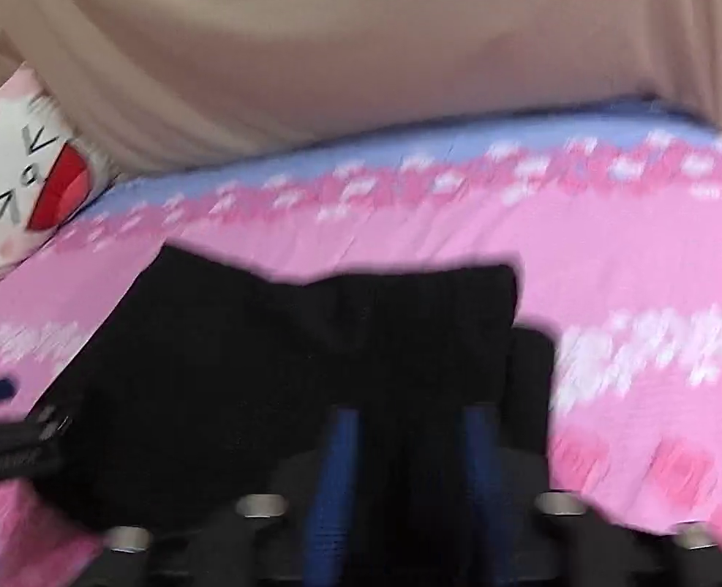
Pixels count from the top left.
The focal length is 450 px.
Between the spot at pixel x=614, y=473 and the spot at pixel x=61, y=180, the object deeper in the scene is the spot at pixel x=61, y=180.
The spot at pixel x=671, y=277 is at a depth of 26.6 cm.
In this photo, of the spot at pixel x=646, y=353 and the spot at pixel x=497, y=103, the more distant one is the spot at pixel x=497, y=103.
